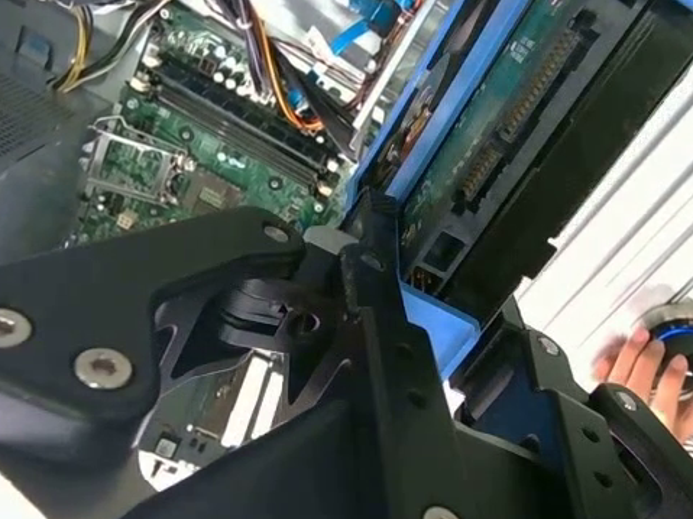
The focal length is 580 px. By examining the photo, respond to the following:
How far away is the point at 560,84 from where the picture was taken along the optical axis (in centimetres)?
11.3

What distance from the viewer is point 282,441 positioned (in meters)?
0.076

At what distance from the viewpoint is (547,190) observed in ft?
0.393

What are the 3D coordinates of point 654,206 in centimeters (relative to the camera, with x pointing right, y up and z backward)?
(25.3, 4.4, -45.2)

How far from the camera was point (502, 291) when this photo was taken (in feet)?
0.426

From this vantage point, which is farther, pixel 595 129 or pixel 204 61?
pixel 204 61

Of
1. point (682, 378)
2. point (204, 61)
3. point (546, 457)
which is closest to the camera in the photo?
point (546, 457)

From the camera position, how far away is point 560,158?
0.117 metres

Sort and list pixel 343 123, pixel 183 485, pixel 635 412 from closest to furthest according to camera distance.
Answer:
pixel 183 485 < pixel 635 412 < pixel 343 123

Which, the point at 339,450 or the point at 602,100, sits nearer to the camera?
the point at 339,450

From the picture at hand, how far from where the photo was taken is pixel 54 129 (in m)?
0.392

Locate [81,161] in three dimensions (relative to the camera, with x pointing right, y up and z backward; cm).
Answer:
(-19.4, 7.2, -43.8)

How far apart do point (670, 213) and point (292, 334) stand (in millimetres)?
439

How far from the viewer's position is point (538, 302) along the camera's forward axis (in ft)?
1.672

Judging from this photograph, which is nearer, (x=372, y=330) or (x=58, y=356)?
(x=58, y=356)

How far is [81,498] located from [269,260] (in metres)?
0.054

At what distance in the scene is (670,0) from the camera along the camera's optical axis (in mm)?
103

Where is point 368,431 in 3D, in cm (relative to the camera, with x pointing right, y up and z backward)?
(0.3, -2.3, -7.7)

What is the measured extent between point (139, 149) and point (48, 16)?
107 millimetres

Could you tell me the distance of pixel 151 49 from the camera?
1.372 feet

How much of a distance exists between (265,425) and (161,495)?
437 mm

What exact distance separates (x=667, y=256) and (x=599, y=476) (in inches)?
17.93
